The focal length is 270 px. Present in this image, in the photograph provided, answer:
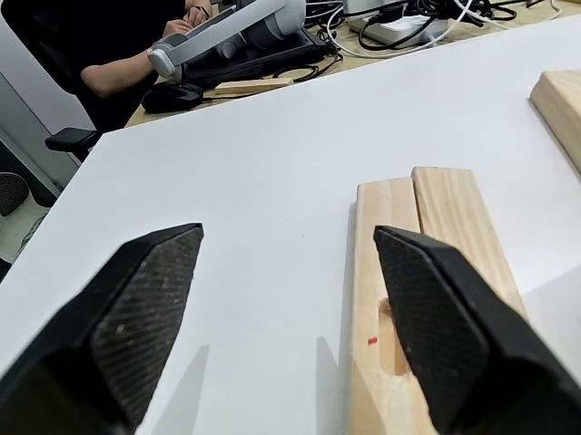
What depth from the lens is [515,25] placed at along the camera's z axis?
1.389 ft

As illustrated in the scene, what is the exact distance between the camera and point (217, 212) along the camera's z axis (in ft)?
0.77

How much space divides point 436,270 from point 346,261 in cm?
11.5

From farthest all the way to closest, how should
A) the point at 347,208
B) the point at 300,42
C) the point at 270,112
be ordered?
the point at 300,42 > the point at 270,112 > the point at 347,208

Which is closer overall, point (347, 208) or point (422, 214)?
point (422, 214)

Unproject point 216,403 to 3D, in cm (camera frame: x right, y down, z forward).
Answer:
(-3.6, 8.9, 13.6)

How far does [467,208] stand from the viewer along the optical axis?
156 millimetres

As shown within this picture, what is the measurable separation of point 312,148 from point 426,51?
26.0cm

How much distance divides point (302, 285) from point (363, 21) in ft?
1.78

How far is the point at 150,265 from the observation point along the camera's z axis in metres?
0.07

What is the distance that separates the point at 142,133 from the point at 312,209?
0.973 feet

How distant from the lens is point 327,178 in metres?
0.24

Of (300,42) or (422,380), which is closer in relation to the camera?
(422,380)

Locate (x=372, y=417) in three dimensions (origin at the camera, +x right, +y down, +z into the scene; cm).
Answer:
(3.1, 7.1, 10.1)

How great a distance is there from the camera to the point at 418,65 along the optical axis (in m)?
0.36

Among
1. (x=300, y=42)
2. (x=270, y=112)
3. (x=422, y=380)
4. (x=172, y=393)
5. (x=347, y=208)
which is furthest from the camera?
(x=300, y=42)

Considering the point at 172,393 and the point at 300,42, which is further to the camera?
the point at 300,42

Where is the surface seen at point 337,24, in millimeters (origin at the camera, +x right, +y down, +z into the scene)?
(106, -433, 599)

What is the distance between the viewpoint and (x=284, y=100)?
0.36 m

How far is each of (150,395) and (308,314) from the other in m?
0.10

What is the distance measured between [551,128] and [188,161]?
333 mm

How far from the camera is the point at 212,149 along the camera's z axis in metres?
0.31

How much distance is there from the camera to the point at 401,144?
0.25 metres
